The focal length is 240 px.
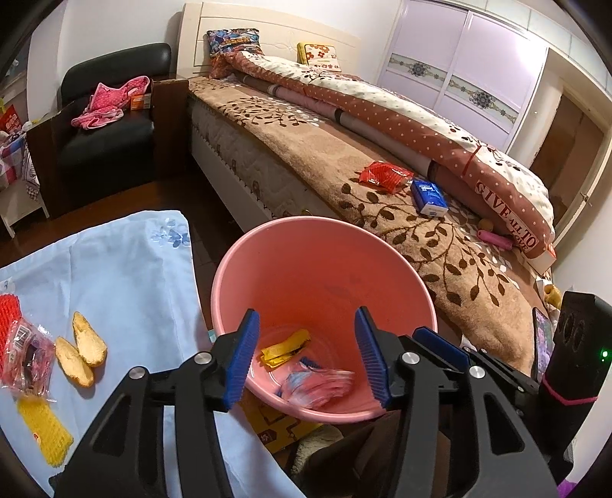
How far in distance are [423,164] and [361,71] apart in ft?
7.784

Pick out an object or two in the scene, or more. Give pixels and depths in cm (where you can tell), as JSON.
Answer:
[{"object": "light-blue cloth", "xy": [126, 268], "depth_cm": 20.2}, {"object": "pink bin", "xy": [268, 261], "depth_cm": 27.3}, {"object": "blurred pink-blue wrapper", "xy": [318, 385]}, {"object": "yellow wrapper", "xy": [285, 347], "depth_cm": 37.0}]

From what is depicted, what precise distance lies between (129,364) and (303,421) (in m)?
0.282

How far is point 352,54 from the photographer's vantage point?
176.1 centimetres

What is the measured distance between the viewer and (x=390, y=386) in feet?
0.212

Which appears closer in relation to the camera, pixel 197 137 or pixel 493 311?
pixel 493 311

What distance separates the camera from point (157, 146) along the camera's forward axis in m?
0.912

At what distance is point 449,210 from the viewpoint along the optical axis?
42.1 cm

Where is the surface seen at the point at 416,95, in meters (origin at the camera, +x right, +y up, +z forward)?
(1.251, 1.790, 2.033)

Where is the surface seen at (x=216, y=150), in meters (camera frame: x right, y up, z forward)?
(-0.344, 0.387, 0.790)

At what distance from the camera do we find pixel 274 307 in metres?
0.357

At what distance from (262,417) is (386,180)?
1.487 ft

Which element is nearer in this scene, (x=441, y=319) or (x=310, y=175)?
(x=441, y=319)

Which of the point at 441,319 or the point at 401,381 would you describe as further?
the point at 441,319

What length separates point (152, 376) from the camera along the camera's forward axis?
0.064 meters

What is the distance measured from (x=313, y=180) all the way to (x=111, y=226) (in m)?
0.352

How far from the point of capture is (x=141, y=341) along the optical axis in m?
0.164

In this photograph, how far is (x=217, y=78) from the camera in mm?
1043
